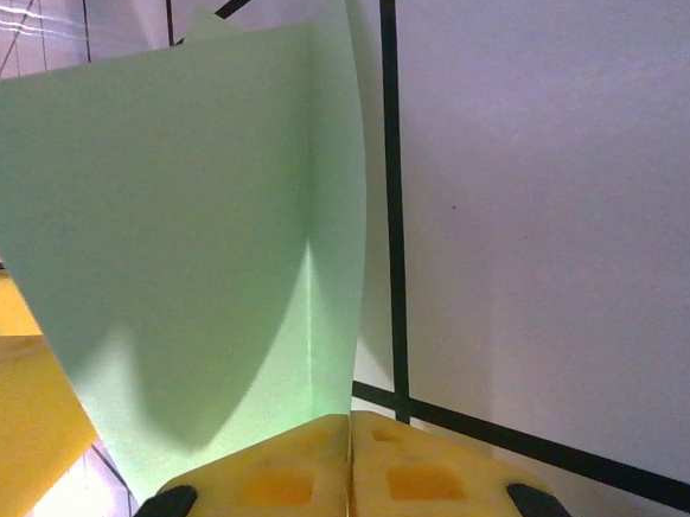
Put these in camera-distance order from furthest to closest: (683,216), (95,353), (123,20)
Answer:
(123,20)
(95,353)
(683,216)

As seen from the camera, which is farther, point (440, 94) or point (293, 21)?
point (293, 21)

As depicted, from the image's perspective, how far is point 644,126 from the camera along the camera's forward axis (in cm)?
6.1

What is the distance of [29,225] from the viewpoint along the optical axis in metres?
0.068

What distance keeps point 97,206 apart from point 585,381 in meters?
0.080

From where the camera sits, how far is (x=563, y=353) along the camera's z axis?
7.1cm

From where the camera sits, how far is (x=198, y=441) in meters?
0.101

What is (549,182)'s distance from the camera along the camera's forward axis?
0.232 feet

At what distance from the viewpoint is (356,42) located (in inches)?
3.82

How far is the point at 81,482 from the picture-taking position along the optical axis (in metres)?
0.344

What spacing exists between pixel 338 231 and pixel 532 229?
42 mm

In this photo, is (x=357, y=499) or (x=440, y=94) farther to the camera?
(x=440, y=94)

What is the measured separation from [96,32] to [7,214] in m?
0.197

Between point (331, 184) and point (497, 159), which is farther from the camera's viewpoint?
point (331, 184)

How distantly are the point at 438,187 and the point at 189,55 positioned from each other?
0.050 metres

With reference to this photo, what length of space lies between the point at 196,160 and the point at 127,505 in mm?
247

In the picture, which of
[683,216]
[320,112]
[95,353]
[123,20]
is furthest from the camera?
[123,20]

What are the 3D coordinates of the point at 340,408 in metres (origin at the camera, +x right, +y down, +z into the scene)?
(-0.001, 0.035, 0.107)

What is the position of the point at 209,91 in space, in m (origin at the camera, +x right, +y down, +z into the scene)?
(-0.025, -0.030, 0.085)

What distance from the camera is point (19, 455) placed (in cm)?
7.4

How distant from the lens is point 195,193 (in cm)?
8.6

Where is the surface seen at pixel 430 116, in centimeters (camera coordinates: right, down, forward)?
(1.6, -2.6, 8.5)

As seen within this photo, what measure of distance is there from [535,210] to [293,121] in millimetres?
53
